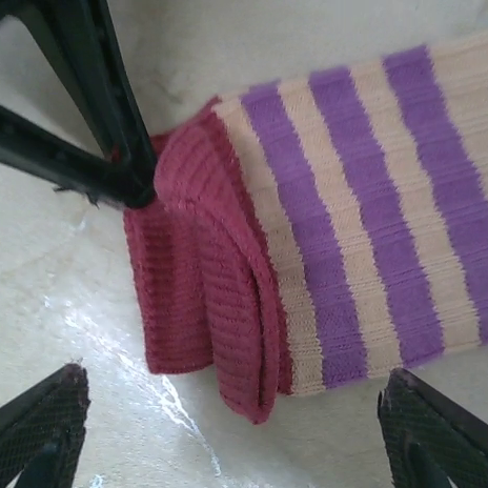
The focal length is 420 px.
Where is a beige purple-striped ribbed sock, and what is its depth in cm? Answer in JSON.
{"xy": [357, 221], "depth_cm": 12.6}
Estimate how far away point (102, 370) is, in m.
0.140
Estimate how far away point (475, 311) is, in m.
0.119
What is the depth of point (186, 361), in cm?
12.0
